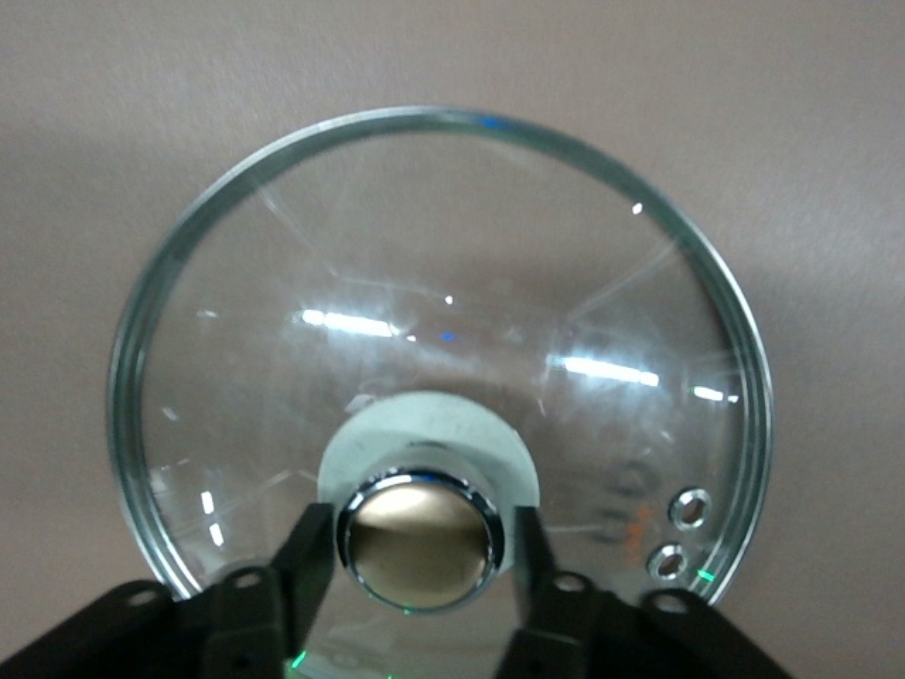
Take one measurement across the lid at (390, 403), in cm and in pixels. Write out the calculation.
Actual size ≈ 24.1 cm
Opposite edges: (124, 492), (737, 289)
Apparent size = √((737 − 124)² + (492 − 289)²) = 646 px
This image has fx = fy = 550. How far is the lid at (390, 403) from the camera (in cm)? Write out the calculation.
Depth = focal length × actual size ÷ apparent size = 550 × 24.1 ÷ 646 = 20.5 cm
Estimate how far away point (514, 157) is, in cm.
18.5
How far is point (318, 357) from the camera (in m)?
0.20
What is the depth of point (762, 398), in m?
0.20
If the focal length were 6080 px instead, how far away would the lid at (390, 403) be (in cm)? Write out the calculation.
Depth = focal length × actual size ÷ apparent size = 6080 × 24.1 ÷ 646 = 226.8 cm
